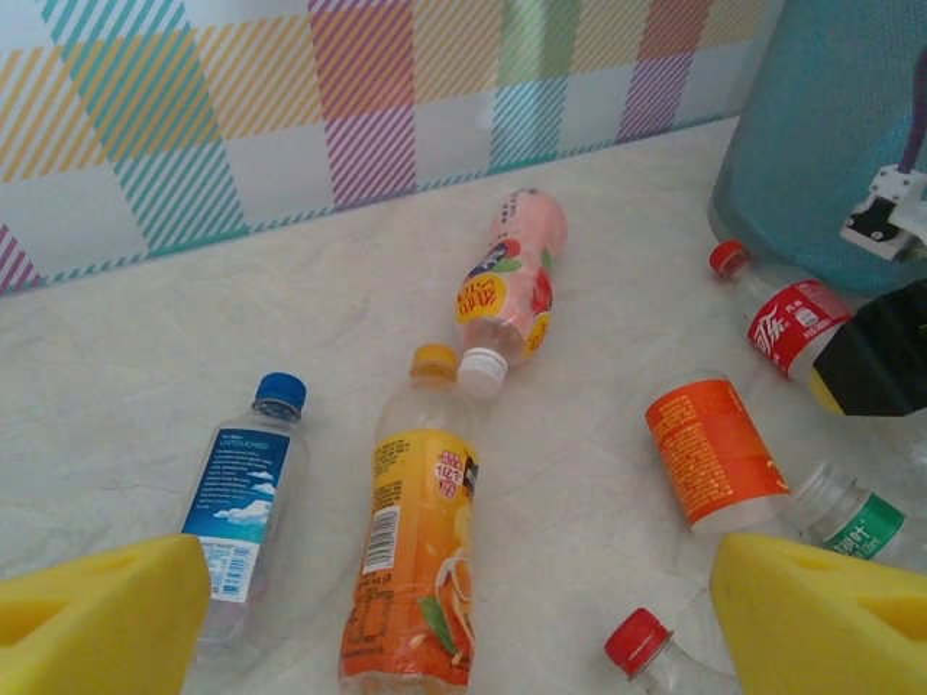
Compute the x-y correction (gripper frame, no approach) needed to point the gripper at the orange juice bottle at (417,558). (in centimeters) You'd move 1.8 centimeters to the left and 13.6 centimeters down.
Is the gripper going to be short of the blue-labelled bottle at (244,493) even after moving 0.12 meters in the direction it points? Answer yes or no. Yes.
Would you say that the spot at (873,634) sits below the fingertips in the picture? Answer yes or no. Yes.
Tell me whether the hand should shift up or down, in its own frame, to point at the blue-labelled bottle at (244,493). Move down.
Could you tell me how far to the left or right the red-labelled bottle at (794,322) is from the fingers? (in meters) Just about 0.248 meters to the right.
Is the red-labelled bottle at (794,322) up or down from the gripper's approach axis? In the gripper's frame, the vertical direction toward the red-labelled bottle at (794,322) is down.
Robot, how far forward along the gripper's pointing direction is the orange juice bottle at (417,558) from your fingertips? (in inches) That'd be 5.2 inches.
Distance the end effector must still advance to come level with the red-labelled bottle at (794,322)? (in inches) Estimated 12.2 inches.
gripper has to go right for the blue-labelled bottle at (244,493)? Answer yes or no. No.
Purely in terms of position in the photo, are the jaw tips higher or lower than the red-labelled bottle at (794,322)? In the photo, the jaw tips appear lower than the red-labelled bottle at (794,322).
